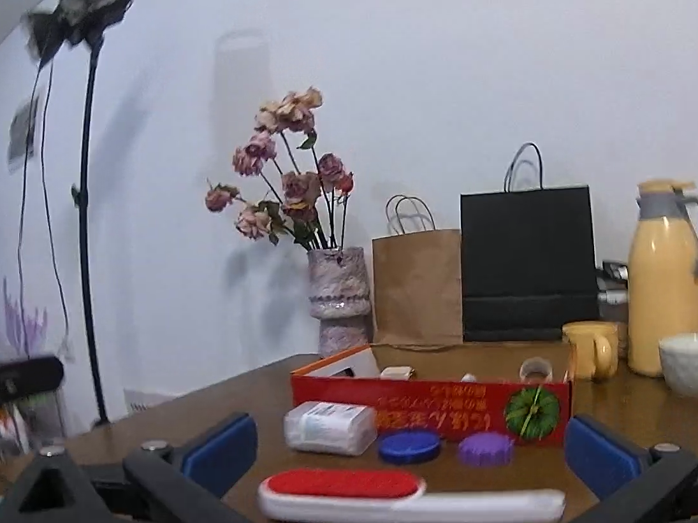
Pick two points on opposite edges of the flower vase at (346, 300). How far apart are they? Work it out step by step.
True span ≈ 12.7 cm
Opposite edges: (310, 303), (370, 299)
Apparent span = √((370 - 310)² + (303 - 299)²) = 60 px
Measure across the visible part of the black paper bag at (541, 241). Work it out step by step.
True span ≈ 24.8 cm
Opposite edges: (461, 243), (593, 240)
Apparent span = √((593 - 461)² + (243 - 240)²) = 132 px
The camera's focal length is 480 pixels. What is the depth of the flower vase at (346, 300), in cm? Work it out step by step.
Distance from the camera = focal length × true span / apparent span = 480 × 12.7 / 60 = 101.6 cm
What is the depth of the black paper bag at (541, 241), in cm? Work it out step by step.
Distance from the camera = focal length × true span / apparent span = 480 × 24.8 / 132 = 90.2 cm
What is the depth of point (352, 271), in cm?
98.4
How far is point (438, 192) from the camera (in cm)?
100.8
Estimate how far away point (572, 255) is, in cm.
82.5
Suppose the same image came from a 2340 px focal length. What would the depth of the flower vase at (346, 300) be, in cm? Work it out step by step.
Distance from the camera = focal length × true span / apparent span = 2340 × 12.7 / 60 = 495.3 cm
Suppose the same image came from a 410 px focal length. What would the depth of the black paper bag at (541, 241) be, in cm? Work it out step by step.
Distance from the camera = focal length × true span / apparent span = 410 × 24.8 / 132 = 77.0 cm
